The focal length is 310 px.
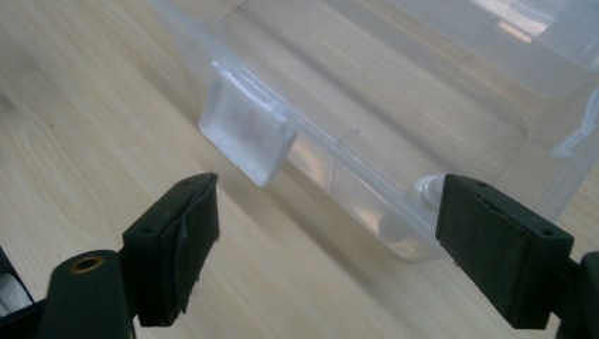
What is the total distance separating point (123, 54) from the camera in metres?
0.312

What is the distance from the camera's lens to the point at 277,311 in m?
0.223

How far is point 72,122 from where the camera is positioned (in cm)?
28.5

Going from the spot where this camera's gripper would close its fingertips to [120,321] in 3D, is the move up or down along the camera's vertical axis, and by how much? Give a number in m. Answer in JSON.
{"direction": "down", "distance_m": 0.018}

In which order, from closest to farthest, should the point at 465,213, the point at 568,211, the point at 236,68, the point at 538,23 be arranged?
the point at 465,213 → the point at 236,68 → the point at 568,211 → the point at 538,23

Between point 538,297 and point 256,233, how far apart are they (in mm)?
198

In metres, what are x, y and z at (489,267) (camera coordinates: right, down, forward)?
(0.049, 0.025, 0.078)

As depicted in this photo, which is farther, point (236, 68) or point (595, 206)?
point (595, 206)

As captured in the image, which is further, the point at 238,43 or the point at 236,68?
the point at 238,43

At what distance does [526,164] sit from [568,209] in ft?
0.150

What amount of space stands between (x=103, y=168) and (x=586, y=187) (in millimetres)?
408

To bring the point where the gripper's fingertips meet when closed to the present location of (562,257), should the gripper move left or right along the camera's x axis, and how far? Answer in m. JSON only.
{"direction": "right", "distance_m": 0.047}

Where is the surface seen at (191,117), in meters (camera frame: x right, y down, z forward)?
(-0.099, -0.047, 0.283)

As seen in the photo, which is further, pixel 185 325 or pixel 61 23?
pixel 61 23

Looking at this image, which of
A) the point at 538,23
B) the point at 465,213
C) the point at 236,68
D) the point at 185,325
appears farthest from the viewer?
the point at 538,23

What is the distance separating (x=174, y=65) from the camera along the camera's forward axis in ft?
1.001

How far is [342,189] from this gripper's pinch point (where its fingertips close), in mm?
114

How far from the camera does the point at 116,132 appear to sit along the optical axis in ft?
0.919

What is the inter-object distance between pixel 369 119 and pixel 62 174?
0.275 metres

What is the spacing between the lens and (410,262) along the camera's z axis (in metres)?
0.233

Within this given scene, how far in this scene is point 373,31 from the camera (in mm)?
314

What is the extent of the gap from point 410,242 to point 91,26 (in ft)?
1.259

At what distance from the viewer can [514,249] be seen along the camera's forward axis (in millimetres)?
69

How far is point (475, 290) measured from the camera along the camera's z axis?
0.225 meters

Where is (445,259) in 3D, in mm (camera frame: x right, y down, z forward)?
(112, 69, 234)

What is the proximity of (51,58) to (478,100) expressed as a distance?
423 mm

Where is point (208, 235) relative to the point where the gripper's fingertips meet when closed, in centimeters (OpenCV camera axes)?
(-3.5, 1.3, -2.3)
